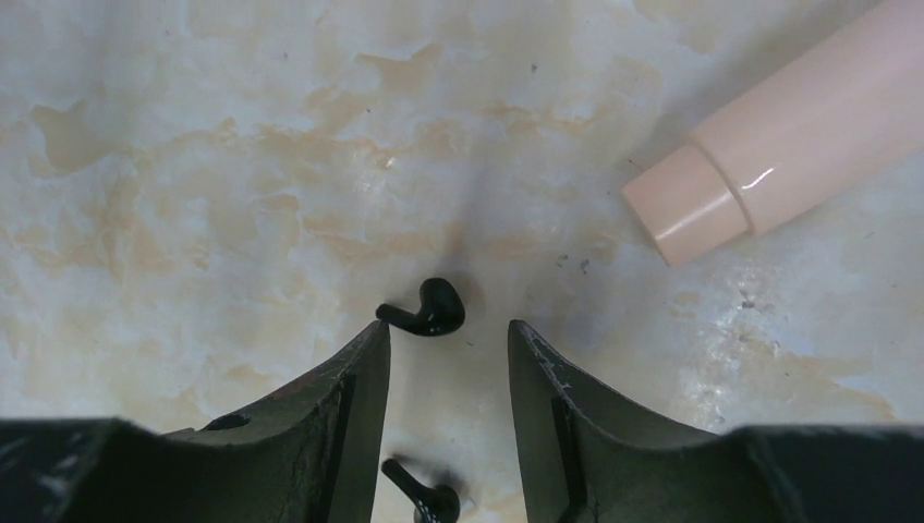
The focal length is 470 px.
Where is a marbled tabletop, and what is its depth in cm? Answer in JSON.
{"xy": [197, 163], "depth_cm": 17.7}
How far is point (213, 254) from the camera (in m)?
0.180
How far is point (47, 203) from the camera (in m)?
0.200
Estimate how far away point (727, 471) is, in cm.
3.6
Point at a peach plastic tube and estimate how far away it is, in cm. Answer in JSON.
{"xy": [785, 142], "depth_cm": 10.1}
